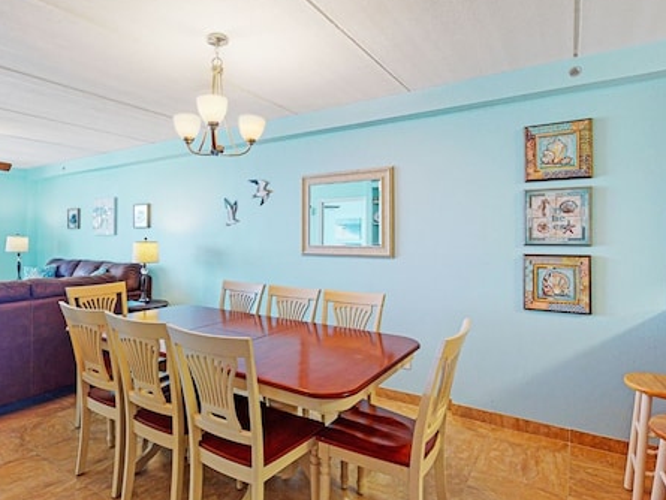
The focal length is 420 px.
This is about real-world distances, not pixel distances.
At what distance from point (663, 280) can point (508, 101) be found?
4.62 feet

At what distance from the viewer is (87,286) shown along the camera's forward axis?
2954 mm

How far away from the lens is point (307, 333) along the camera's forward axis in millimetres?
2437

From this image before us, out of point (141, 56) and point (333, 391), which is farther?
point (141, 56)

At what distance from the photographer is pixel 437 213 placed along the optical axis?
3.25 m

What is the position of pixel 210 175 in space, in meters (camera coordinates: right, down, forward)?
(-1.34, -0.80, 4.44)

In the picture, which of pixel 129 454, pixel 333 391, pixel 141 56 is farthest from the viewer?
pixel 141 56

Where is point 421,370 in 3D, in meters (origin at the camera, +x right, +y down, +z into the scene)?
(0.66, 0.93, 3.38)

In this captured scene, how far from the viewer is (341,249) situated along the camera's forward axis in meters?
3.62

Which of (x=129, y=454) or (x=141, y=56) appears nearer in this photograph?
(x=129, y=454)

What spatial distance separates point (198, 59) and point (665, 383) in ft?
9.74

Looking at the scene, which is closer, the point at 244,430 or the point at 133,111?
the point at 244,430

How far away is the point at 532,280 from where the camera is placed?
2932 millimetres

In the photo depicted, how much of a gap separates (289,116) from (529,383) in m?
2.79

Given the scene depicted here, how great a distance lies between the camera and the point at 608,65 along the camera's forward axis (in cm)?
265

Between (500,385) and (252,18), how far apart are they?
2779 mm

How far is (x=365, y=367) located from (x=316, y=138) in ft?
8.02

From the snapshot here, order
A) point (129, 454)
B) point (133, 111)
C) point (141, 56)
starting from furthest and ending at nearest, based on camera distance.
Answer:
point (133, 111), point (141, 56), point (129, 454)

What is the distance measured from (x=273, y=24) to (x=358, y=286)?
2129mm

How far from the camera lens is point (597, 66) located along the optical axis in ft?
8.78

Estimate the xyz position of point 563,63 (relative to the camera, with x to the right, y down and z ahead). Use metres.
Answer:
(1.39, -1.14, 2.75)

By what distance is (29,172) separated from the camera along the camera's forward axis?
6336mm

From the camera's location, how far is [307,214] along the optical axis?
381 centimetres
